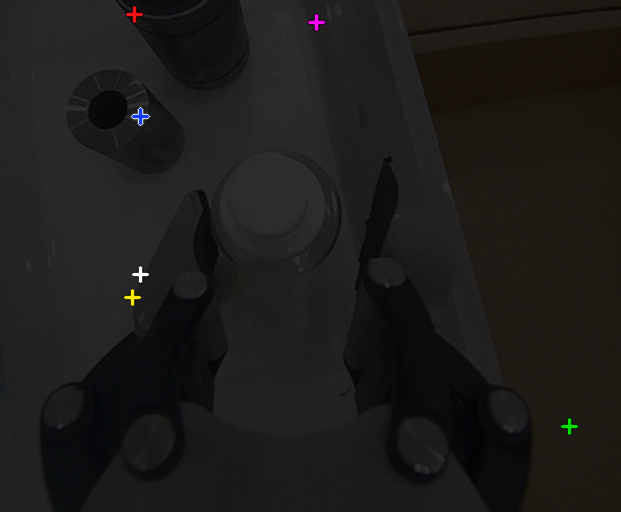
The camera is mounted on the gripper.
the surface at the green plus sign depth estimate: 21 cm.
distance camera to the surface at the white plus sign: 20 cm.
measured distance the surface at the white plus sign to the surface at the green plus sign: 25 cm.
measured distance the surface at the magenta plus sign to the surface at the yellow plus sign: 19 cm.
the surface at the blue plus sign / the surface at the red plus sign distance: 4 cm.
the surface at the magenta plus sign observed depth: 19 cm.
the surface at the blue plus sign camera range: 15 cm.
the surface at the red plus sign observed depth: 13 cm.
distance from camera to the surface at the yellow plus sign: 20 cm.
